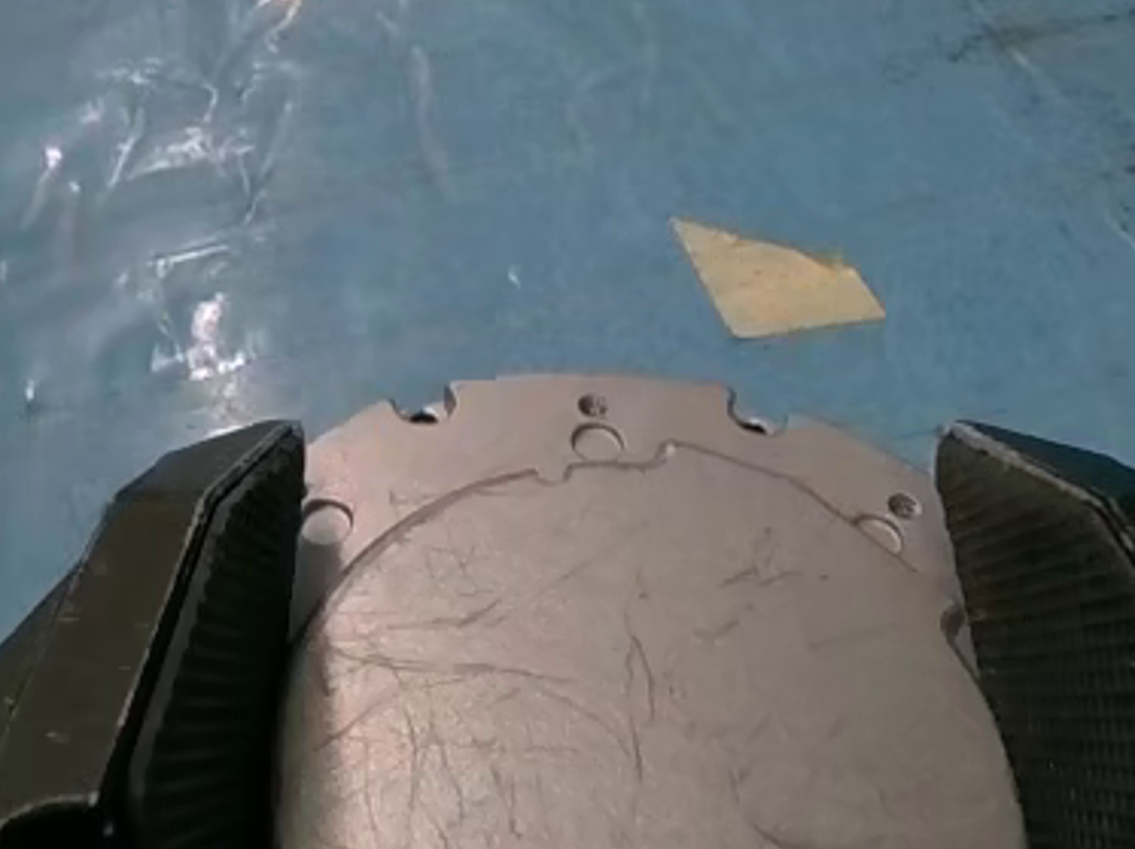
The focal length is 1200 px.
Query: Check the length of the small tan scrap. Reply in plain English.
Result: End to end, the small tan scrap spans about 1.2 inches.
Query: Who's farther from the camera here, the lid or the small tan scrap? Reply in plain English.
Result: Between the lid and the small tan scrap, the object deeper in the scene is the small tan scrap.
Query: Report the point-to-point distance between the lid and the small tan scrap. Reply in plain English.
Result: The lid and the small tan scrap are 4.9 inches apart.
